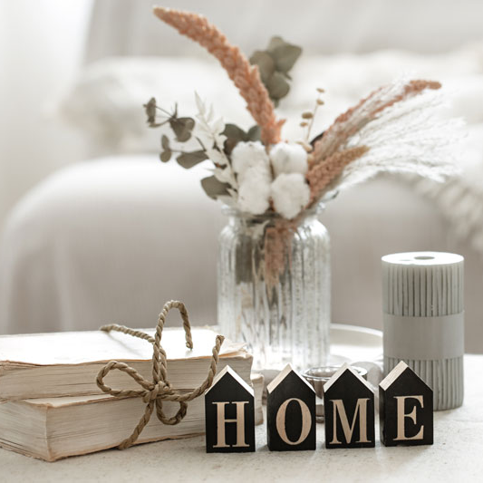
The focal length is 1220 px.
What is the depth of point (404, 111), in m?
1.087
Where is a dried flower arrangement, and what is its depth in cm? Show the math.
Position in the image: (299, 162)
Edges: (147, 113), (449, 154)
Size in pixels = √((449 - 147)² + (154 - 113)²) = 305 px
Physical size ≈ 27.4 cm
Depth = focal length × physical size / size in pixels = 1220 × 27.4 / 305 = 109.6 cm
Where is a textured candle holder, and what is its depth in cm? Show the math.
Position in the image: (427, 319)
Edges: (414, 252), (441, 408)
Size in pixels = √((441 - 414)² + (408 - 252)²) = 158 px
Physical size ≈ 13.5 cm
Depth = focal length × physical size / size in pixels = 1220 × 13.5 / 158 = 104.2 cm
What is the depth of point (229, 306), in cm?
114.4
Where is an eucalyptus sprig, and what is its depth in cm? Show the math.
Position in the image: (202, 152)
Edges: (142, 106), (229, 159)
Size in pixels = √((229 - 142)² + (159 - 106)²) = 102 px
Physical size ≈ 9.3 cm
Depth = focal length × physical size / size in pixels = 1220 × 9.3 / 102 = 111.2 cm
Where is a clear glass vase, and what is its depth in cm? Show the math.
Position in the image: (275, 288)
Edges: (259, 216), (295, 366)
Size in pixels = √((295 - 259)² + (366 - 216)²) = 154 px
Physical size ≈ 14.4 cm
Depth = focal length × physical size / size in pixels = 1220 × 14.4 / 154 = 114.1 cm
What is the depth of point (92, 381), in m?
0.954
